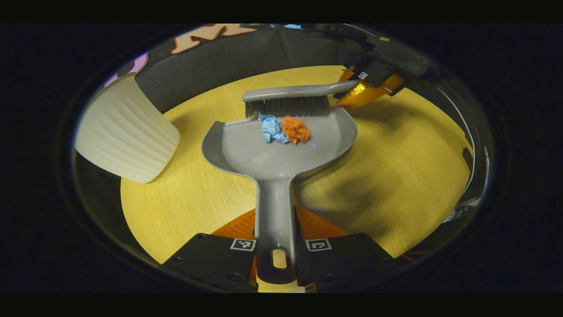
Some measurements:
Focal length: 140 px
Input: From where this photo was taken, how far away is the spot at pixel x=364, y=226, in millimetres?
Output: 123mm.
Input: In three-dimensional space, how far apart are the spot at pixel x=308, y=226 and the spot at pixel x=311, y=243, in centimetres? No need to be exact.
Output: 3cm.
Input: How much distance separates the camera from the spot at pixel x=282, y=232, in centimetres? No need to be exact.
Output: 10cm.
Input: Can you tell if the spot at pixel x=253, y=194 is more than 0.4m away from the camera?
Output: Nope.
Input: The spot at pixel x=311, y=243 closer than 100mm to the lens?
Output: Yep.
